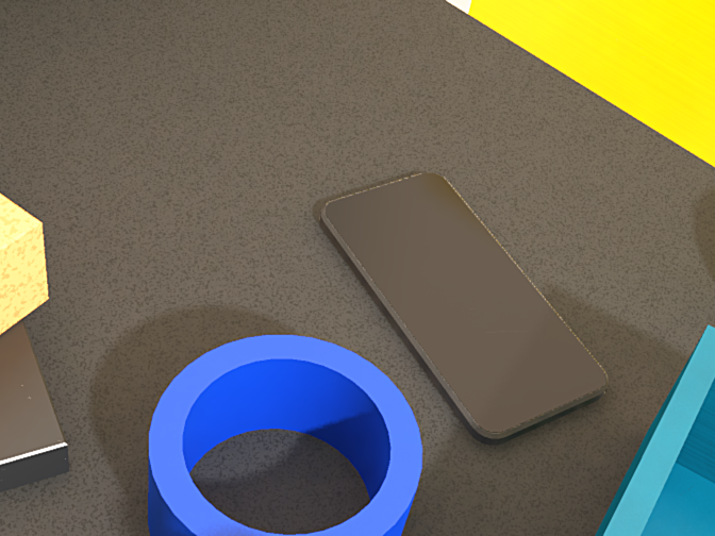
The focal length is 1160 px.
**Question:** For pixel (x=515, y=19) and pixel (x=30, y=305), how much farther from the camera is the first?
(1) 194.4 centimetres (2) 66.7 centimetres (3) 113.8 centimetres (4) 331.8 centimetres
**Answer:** (2)

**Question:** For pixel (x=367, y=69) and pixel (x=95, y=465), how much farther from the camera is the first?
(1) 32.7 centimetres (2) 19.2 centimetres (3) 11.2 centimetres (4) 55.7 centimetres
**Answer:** (2)

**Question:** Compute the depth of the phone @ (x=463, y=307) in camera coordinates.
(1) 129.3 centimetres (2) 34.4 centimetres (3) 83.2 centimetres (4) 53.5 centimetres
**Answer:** (4)

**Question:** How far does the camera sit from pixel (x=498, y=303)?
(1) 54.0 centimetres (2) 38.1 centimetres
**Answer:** (1)

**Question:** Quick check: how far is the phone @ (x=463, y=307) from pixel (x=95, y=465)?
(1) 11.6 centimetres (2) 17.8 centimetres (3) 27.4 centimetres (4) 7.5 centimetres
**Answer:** (2)

